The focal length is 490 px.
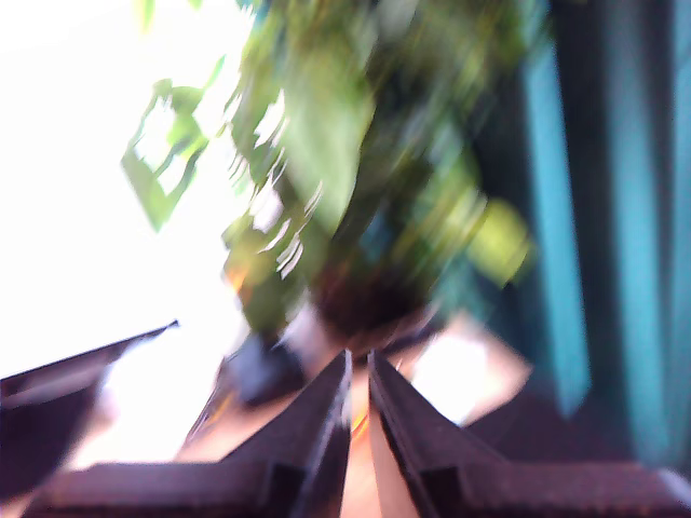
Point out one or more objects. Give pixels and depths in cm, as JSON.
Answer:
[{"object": "leafy plant", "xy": [346, 162], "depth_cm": 26.5}]

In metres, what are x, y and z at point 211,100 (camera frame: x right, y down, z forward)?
(-0.137, -0.154, 0.480)

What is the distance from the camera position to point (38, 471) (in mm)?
523

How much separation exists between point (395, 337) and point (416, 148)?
0.639 ft

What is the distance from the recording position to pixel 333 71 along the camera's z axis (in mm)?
294

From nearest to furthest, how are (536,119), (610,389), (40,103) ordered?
(40,103) < (536,119) < (610,389)

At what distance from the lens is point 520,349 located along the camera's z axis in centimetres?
71.5

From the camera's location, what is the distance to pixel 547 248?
0.637m

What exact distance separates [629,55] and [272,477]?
0.696 metres

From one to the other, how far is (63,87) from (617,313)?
70.8 centimetres

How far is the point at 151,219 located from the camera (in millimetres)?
449

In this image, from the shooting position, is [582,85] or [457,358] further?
[582,85]

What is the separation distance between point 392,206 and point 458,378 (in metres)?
0.176

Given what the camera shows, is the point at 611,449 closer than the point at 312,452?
No

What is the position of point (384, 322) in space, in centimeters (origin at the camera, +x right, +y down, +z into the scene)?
(3.8, 7.3, 56.7)

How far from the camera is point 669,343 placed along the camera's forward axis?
713 millimetres

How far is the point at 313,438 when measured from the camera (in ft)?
0.280

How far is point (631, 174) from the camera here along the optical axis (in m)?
0.635
